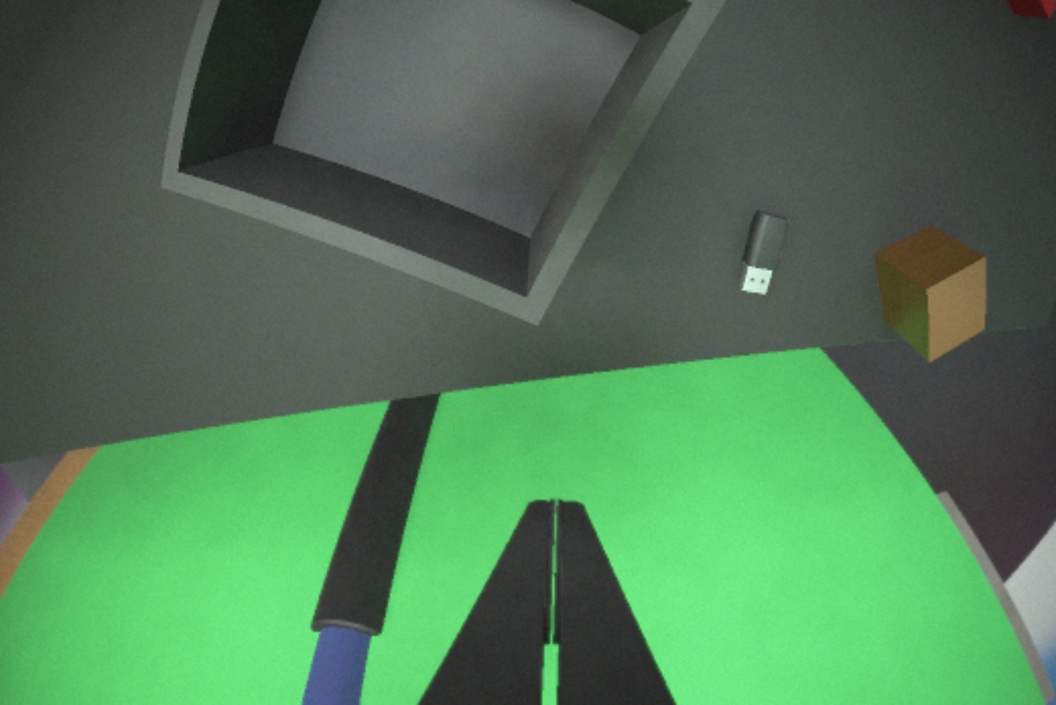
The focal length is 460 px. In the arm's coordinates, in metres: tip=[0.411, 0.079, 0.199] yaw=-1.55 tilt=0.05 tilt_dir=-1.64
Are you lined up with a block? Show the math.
Block: pixel (933, 291)
Spot straight below the gripper: (546, 287)
Gap right in the image ≈ 0.162 m
Gap up in the image ≈ 0.029 m
Image right, in the arm's axes = (cos(yaw), sin(yaw)) = (cos(-1.55), sin(-1.55)) = (0.021, -1.000)
Image up, in the arm's axes = (-sin(yaw), cos(yaw)) = (1.000, 0.021)
Move = gap right * image right + gap up * image up = 0.162 * (0.021, -1.000) + 0.029 * (1.000, 0.021) = (0.032, -0.161) m
Target = tip + move = (0.411, 0.079) + (0.032, -0.161) = (0.443, -0.082) m
Length of the move = sqrt(0.032^2 + (-0.161)^2) = 0.164 m
Lined up (within 0.02 m)? 0.164 >= 0.02, so no
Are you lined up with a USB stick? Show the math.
USB stick: pixel (762, 250)
Spot straight below the gripper: (546, 287)
Gap right in the image ≈ 0.089 m
Gap up in the image ≈ 0.024 m
Image right, in the arm's axes = (cos(yaw), sin(yaw)) = (cos(-1.55), sin(-1.55)) = (0.021, -1.000)
Image up, in the arm's axes = (-sin(yaw), cos(yaw)) = (1.000, 0.021)
Move = gap right * image right + gap up * image up = 0.089 * (0.021, -1.000) + 0.024 * (1.000, 0.021) = (0.026, -0.088) m
Target = tip + move = (0.411, 0.079) + (0.026, -0.088) = (0.437, -0.009) m
Length of the move = sqrt(0.026^2 + (-0.088)^2) = 0.092 m
Lined up (within 0.02 m)? 0.092 >= 0.02, so no
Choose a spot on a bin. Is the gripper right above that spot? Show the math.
Bin: pixel (431, 88)
Spot straight below the gripper: (546, 287)
Gap right in the image ≈ -0.041 m
Gap up in the image ≈ 0.083 m
Image right, in the arm's axes = (cos(yaw), sin(yaw)) = (cos(-1.55), sin(-1.55)) = (0.021, -1.000)
Image up, in the arm's axes = (-sin(yaw), cos(yaw)) = (1.000, 0.021)
Move = gap right * image right + gap up * image up = -0.041 * (0.021, -1.000) + 0.083 * (1.000, 0.021) = (0.082, 0.043) m
Target = tip + move = (0.411, 0.079) + (0.082, 0.043) = (0.493, 0.122) m
Length of the move = sqrt(0.082^2 + 0.043^2) = 0.093 m
Lined up (within 0.02 m)? 0.093 >= 0.02, so no
